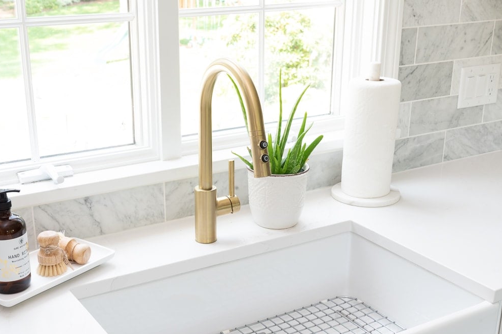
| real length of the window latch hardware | 12 cm. |
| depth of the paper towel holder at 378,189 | 232 cm. |
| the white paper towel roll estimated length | 27 cm. |
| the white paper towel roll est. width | 11 cm. |
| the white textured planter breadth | 16 cm. |
